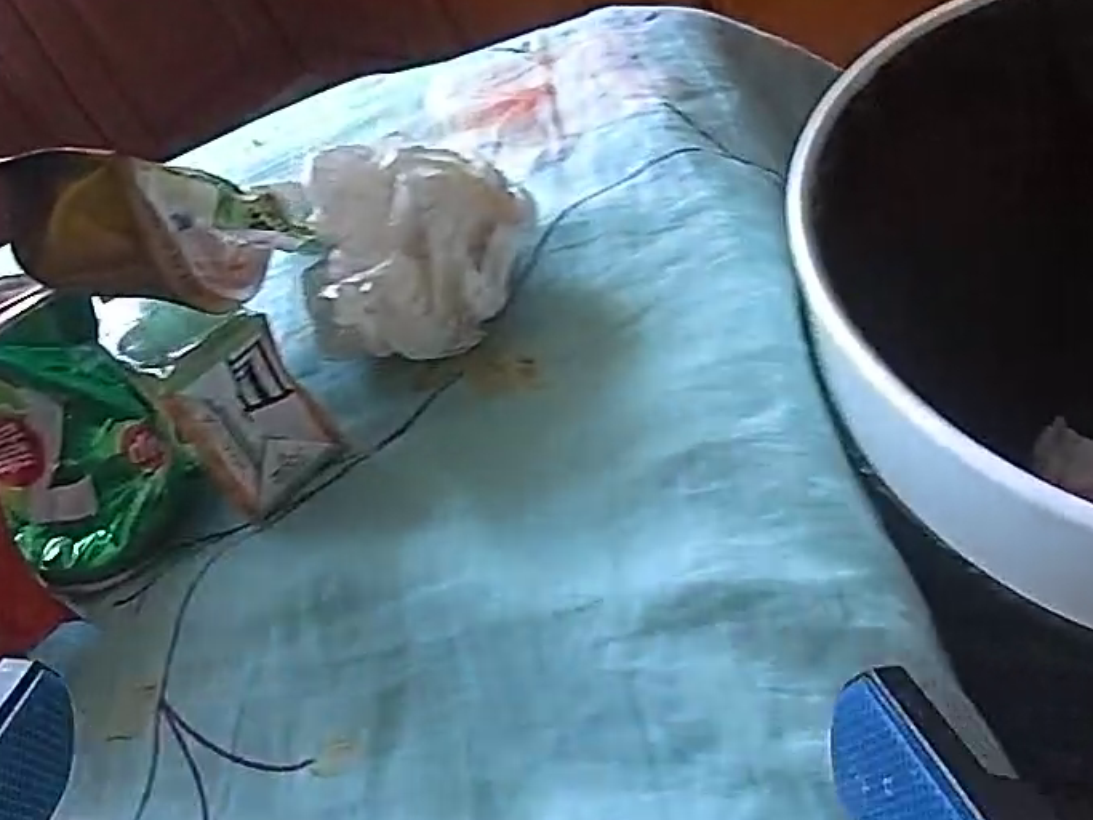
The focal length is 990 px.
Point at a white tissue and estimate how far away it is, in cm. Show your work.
Position in the image: (420, 229)
Edge pixels: (416, 358), (422, 148)
Span in pixels = sqrt((422 - 416)**2 + (358 - 148)**2) = 210 px
Actual span ~ 5.3 cm
Depth = focal length * actual span / span in pixels = 990 * 5.3 / 210 = 25.0 cm
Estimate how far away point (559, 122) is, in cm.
31.7
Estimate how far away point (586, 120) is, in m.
0.31
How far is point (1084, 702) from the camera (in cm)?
14.9
